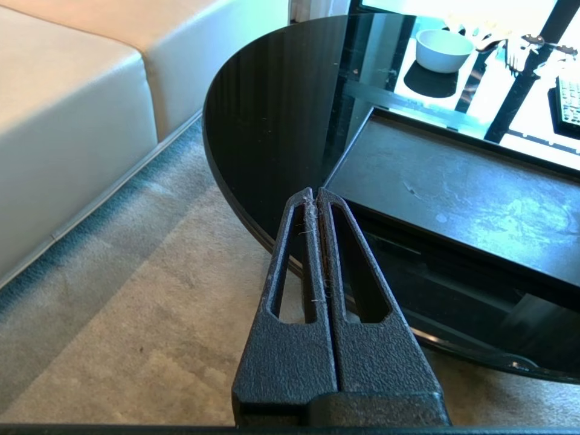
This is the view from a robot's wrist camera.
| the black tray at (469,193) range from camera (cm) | 56 |
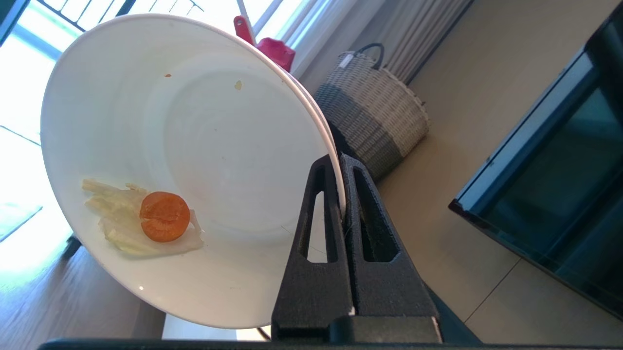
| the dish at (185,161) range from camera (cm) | 19 |
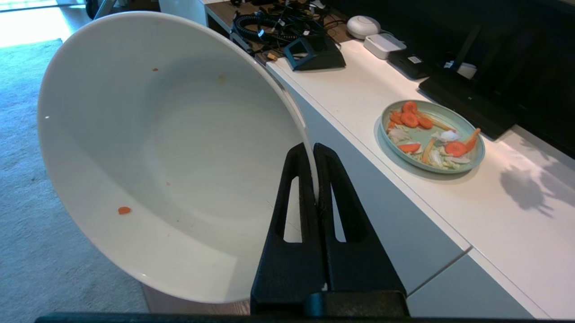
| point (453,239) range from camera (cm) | 43 |
